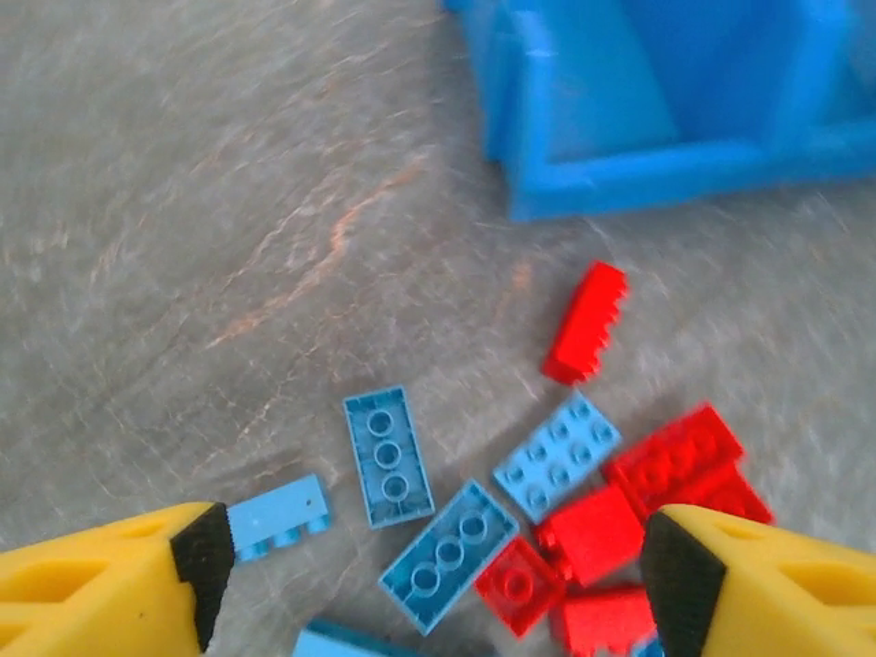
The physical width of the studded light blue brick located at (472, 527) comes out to 3.1 cm.
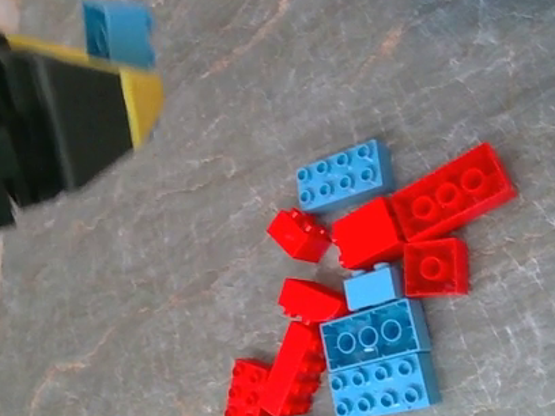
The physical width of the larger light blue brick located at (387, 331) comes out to 3.2 cm.
